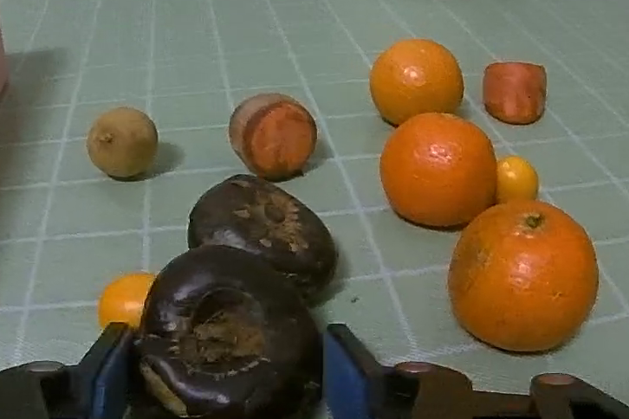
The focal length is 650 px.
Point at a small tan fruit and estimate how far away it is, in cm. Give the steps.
Position in the image: (121, 142)
Edges: (122, 106), (122, 178)
Span in pixels = 178 − 106 = 72 px
Physical span ≈ 2.7 cm
Distance = focal length × physical span / span in pixels = 650 × 2.7 / 72 = 24.4 cm
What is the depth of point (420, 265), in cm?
19.8
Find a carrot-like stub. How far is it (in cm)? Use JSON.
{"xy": [515, 87], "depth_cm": 26.5}
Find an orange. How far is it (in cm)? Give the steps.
Position in the image: (438, 169)
Edges: (379, 170), (496, 170)
Span in pixels = 496 − 379 = 117 px
Physical span ≈ 3.9 cm
Distance = focal length × physical span / span in pixels = 650 × 3.9 / 117 = 21.7 cm
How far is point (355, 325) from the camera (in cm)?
17.9
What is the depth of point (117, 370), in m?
0.121
